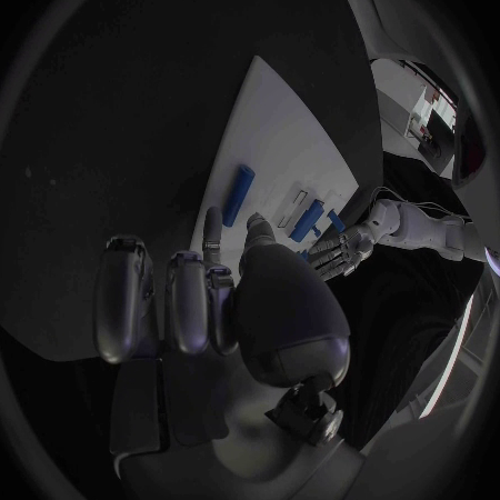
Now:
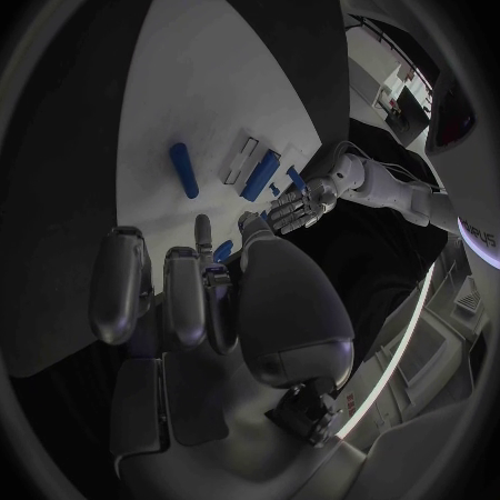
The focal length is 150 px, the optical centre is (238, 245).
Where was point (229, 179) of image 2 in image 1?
[282, 223]
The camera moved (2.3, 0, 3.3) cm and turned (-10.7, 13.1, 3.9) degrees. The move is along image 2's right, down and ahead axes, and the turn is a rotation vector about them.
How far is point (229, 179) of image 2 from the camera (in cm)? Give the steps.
In image 1: (282, 223)
Lens distortion: too large to triangulate
Depth by eye ≈ 20.9 cm
